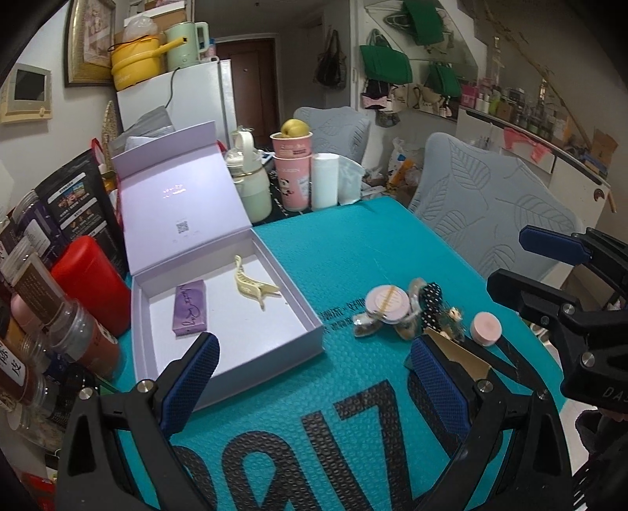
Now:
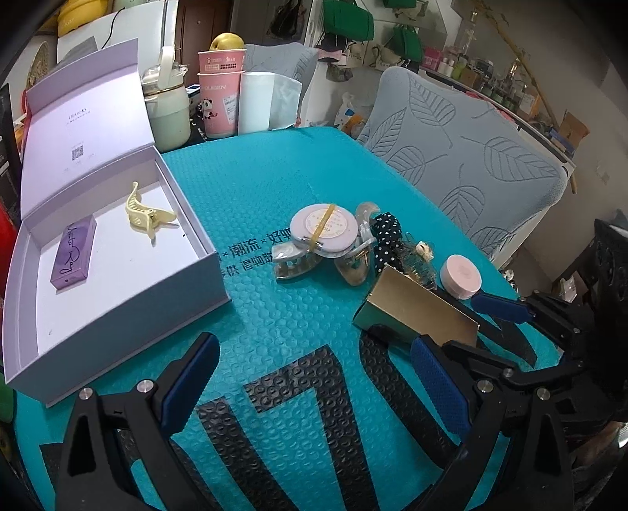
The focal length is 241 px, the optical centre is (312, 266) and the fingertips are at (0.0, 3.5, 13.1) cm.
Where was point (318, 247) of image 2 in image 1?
[383, 317]
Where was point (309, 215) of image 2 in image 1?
[378, 294]
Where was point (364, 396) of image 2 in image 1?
[408, 411]
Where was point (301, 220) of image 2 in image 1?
[372, 298]
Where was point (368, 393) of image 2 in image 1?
[410, 410]
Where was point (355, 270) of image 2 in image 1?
[407, 330]
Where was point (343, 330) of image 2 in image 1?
[397, 369]
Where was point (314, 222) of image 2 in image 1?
[381, 300]
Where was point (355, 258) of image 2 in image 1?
[407, 322]
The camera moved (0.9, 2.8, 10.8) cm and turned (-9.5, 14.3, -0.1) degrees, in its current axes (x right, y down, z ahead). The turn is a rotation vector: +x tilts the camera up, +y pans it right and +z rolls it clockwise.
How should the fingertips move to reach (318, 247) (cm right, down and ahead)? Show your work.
In image 1: (383, 317)
Lens distortion: too large to triangulate
Depth by eye ≈ 18.3 cm
Right of the camera = (x − centre x) × depth ÷ focal length = (318 − 312) × 18.3 ÷ 241 = 0.5 cm
Down from the camera = (y − centre y) × depth ÷ focal length = (247 − 266) × 18.3 ÷ 241 = -1.4 cm
Offset = (right, down, depth) − fingertips = (0.5, -1.4, 18.3) − (0.0, 3.5, 13.1) = (0.5, -4.9, 5.2) cm
Between the fingers? no
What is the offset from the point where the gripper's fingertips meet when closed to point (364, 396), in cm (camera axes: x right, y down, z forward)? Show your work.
In image 1: (408, 411)
Lens distortion: too large to triangulate
Depth by eye ≈ 15.6 cm
Right of the camera ≈ 3.8 cm
Down from the camera ≈ 9.5 cm
Offset = (right, down, depth) − fingertips = (3.8, 9.5, 15.6) − (0.0, 3.5, 13.1) = (3.8, 6.0, 2.5) cm
Between the fingers? no
